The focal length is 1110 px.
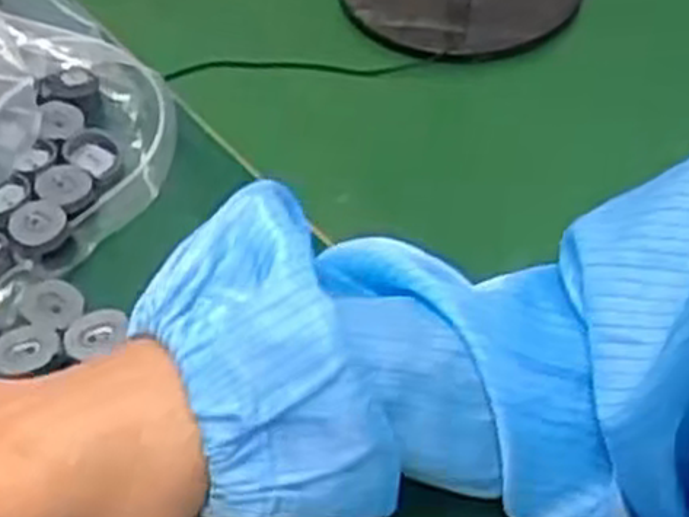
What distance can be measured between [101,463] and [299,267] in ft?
0.274

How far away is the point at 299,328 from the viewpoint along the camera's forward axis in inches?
12.87

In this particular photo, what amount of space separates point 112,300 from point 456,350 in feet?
0.679

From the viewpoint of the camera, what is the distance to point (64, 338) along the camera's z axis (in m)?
0.465

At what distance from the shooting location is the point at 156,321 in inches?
13.89

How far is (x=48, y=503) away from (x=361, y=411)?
9.8 cm

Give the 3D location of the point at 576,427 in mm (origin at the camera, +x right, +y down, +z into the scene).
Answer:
(82, 60, 393)

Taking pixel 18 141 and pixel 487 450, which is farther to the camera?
pixel 18 141

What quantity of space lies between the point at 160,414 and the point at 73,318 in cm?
15.6

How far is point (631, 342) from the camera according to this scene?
1.237 ft

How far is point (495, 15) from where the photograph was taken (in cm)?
168.3

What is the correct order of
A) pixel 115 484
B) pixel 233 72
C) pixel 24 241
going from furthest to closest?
pixel 233 72
pixel 24 241
pixel 115 484

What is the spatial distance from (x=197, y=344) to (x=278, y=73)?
137.3 centimetres

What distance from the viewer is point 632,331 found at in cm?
37.9

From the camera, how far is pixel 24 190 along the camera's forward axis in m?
0.521

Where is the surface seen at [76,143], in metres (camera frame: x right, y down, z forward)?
(-0.133, -0.057, 0.545)

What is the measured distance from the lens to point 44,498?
325 mm

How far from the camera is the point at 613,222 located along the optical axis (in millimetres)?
404

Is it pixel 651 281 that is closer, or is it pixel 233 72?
pixel 651 281

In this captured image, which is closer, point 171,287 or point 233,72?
point 171,287

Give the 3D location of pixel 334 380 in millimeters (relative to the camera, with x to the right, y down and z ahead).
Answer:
(-3, 37, 330)

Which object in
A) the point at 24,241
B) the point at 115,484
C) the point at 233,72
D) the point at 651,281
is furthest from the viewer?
the point at 233,72
